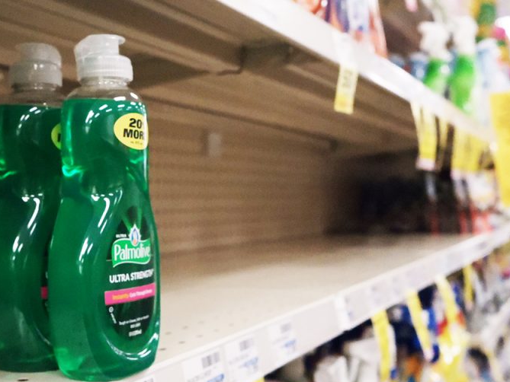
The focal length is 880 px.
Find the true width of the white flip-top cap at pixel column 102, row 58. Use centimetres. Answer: 3.4 centimetres
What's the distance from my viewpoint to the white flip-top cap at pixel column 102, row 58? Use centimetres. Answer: 49.4 centimetres
